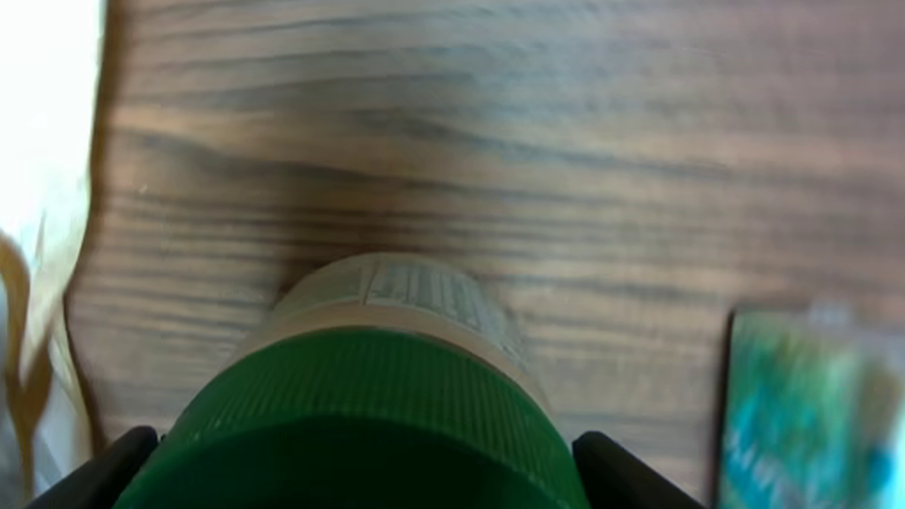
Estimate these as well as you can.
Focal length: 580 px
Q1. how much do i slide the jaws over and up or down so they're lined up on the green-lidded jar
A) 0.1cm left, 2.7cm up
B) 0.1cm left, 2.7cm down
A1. A

